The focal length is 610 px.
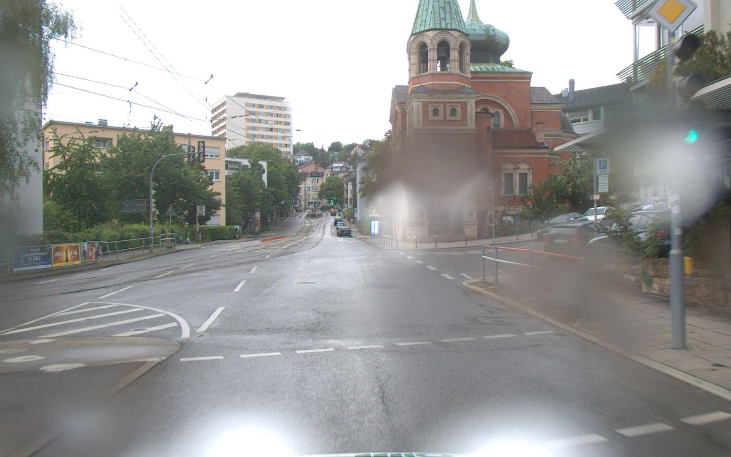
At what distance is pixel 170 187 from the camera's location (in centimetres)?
5535

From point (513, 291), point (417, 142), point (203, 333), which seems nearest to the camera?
point (203, 333)

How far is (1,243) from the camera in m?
25.2

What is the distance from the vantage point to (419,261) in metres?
24.0

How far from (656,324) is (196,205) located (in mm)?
58403

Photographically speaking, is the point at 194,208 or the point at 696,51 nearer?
the point at 696,51

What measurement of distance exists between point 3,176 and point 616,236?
24002 millimetres

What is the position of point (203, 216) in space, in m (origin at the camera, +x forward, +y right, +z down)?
(64.12, -17.57, -0.85)

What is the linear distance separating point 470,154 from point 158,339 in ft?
128

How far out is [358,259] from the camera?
25.7 metres

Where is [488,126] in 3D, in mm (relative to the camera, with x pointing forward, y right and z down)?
(48132, 9182, -7332)

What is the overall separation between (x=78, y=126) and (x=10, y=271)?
50108mm

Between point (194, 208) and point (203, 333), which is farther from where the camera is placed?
point (194, 208)

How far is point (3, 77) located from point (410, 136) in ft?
95.8

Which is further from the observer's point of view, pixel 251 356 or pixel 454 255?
pixel 454 255

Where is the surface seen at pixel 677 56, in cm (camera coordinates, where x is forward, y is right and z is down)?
(758, 377, -198)

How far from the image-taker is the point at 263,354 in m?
7.27

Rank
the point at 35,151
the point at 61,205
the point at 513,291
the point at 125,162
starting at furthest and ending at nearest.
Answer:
the point at 61,205, the point at 125,162, the point at 35,151, the point at 513,291

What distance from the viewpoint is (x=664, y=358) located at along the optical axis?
274 inches

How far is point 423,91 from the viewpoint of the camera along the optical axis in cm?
4497

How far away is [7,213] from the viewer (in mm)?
31700

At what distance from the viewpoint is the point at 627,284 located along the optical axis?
1329cm

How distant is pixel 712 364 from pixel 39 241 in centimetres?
2822
